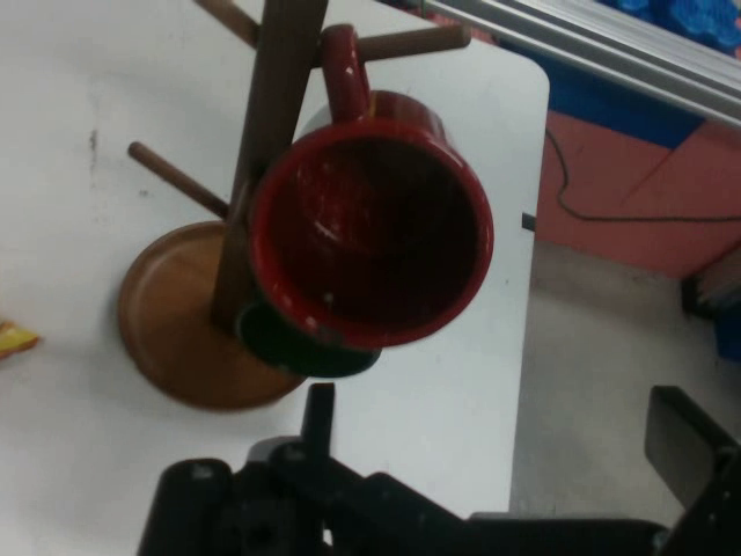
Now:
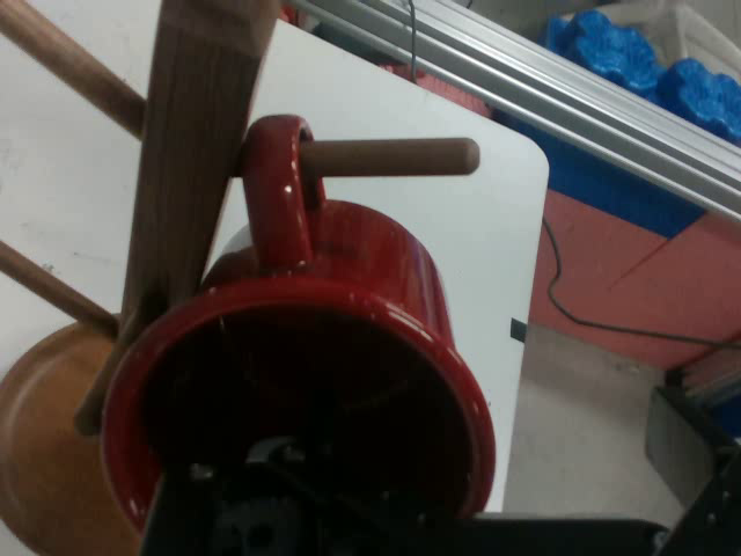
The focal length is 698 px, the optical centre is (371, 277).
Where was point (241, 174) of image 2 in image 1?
[319, 64]
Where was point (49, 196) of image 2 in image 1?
[136, 136]
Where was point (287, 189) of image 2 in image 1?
[349, 70]
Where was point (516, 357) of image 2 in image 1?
[527, 244]
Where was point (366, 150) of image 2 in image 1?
[399, 40]
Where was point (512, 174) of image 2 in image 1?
[516, 92]
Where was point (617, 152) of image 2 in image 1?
[615, 69]
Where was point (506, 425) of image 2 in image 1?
[522, 296]
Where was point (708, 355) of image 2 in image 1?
[719, 259]
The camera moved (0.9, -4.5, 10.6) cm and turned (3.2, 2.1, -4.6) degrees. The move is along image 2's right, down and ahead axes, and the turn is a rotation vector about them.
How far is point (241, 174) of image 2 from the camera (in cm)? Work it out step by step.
Same point in image 1: (319, 64)
Lens distortion: small
Without the rotation = (319, 64) rotated by (-3.2, -2.1, 4.6) degrees = (310, 101)
Disparity in y = 101 - 174 = -73 px
Pixels from centre = 101 - 277 = -176 px
Depth = (focal length * move down - pixels from centre * move ahead) / disparity = (698 * (-4.5) - (-176) * 10.6) / (-73) = (-3141 - (-1865.6)) / (-73) = -1275.4 / (-73) = 17.5 cm
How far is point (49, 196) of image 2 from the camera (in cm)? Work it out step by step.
Same point in image 1: (136, 136)
Lens distortion: small
Without the rotation = (136, 136) rotated by (-3.2, -2.1, 4.6) degrees = (120, 155)
Disparity in x = 120 - 49 = 71 px
Pixels from centre = 120 - 371 = -251 px
Depth = (focal length * move right - pixels from centre * move ahead) / disparity = (698 * 0.9 - (-251) * 10.6) / 71 = (628.2 - (-2660.6)) / 71 = 3288.8 / 71 = 46.3 cm
